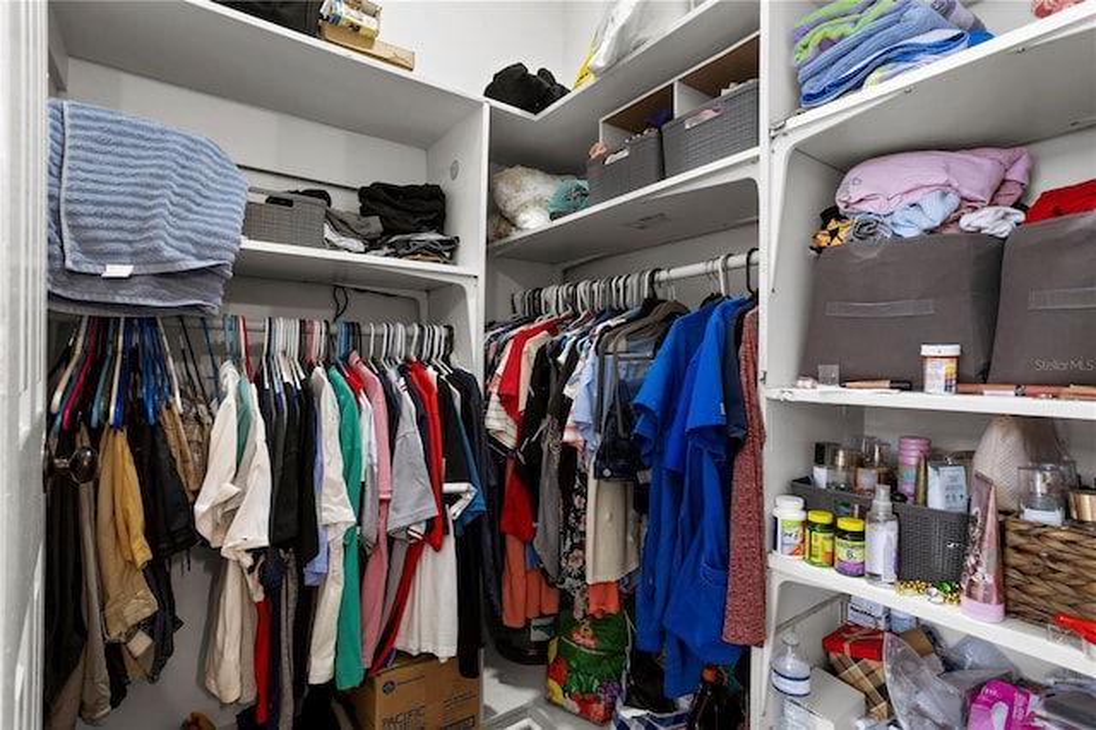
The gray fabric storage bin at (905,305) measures 32.6 centimetres across.
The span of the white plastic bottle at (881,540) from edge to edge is 5.4 centimetres.
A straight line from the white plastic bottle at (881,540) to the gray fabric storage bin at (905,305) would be 38.7 centimetres long.
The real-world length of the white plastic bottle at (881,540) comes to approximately 16.4 centimetres.
